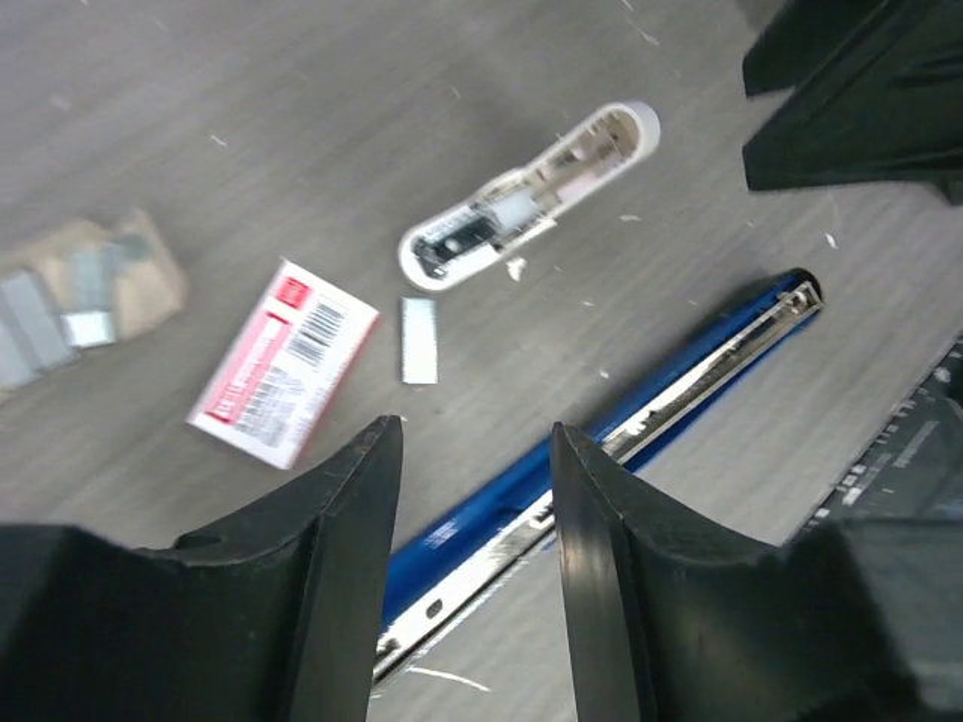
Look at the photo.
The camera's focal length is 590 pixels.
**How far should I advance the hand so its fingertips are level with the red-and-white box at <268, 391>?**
45 mm

